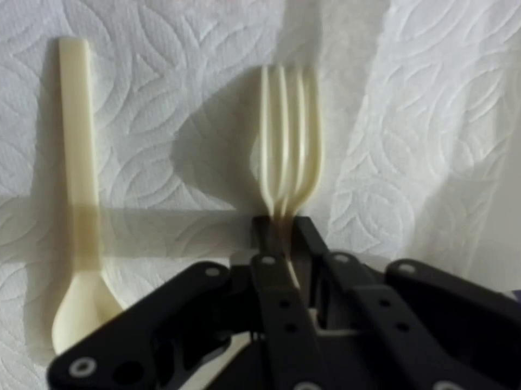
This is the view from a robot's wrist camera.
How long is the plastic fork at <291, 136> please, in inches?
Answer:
Around 3.0 inches, longest side.
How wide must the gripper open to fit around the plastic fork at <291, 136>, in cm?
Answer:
Around 2.5 centimeters across.
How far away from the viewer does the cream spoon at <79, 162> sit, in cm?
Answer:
Approximately 15.2 centimeters.
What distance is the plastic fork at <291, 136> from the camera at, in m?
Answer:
That's 0.154 meters.
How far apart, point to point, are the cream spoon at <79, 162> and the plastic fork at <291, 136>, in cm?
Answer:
8.2 centimeters
